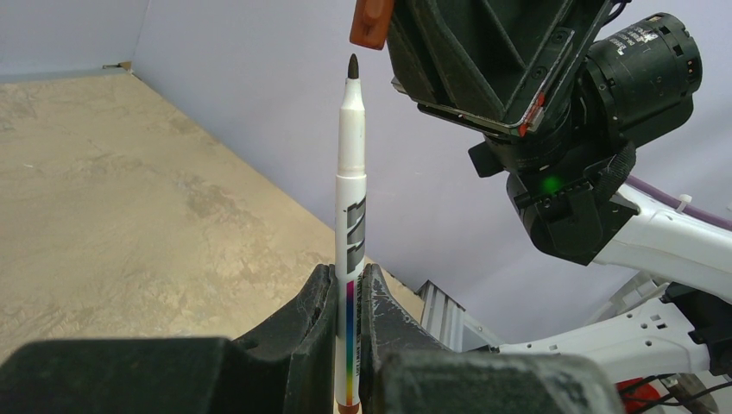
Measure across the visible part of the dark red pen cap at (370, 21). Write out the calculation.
Real span ≈ 1.1 cm
Edge pixels: (353, 17), (388, 26)
Span in the image = √((388 − 353)² + (26 − 17)²) = 36 px
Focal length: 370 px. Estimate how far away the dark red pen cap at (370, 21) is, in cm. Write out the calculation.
Depth = focal length × real span / span in the image = 370 × 1.1 / 36 = 11.3 cm
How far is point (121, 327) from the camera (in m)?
0.374
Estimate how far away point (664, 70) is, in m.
0.207
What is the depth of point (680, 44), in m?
0.203
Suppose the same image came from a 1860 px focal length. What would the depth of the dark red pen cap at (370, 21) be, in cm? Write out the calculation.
Depth = focal length × real span / span in the image = 1860 × 1.1 / 36 = 56.8 cm
